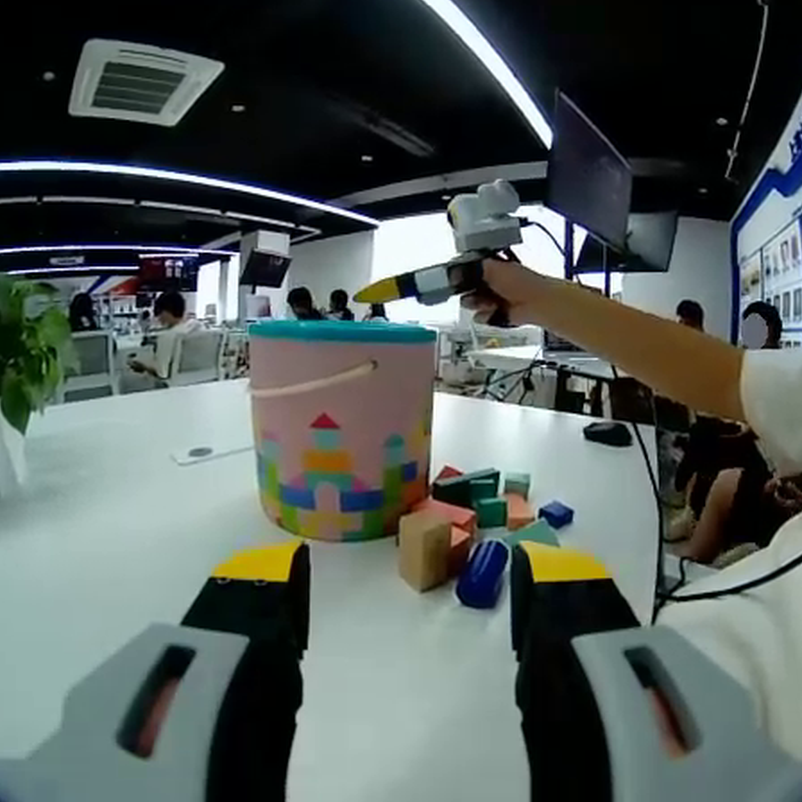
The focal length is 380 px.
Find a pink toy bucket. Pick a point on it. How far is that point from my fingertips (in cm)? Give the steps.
Where the fingertips would meet: at (394, 527), depth ~ 12.4 cm
Pink toy bucket: at (342, 387), depth ~ 31.0 cm
Ahead = object depth - fingertip depth = 31.0 - 12.4 = 18.6 cm
Right of the fingertips ~ -4.6 cm
Down from the fingertips ~ -4.7 cm
Distance = sqrt(ahead**2 + right**2 + down**2) = sqrt(18.6**2 + (-4.6)**2 + (-4.7)**2) = 19.7 cm
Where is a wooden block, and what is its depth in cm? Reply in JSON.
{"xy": [425, 534], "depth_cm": 26.0}
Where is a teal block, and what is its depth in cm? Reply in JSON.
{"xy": [537, 530], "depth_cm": 33.3}
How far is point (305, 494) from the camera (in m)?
0.33
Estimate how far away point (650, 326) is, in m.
0.32
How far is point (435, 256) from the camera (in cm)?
526.1
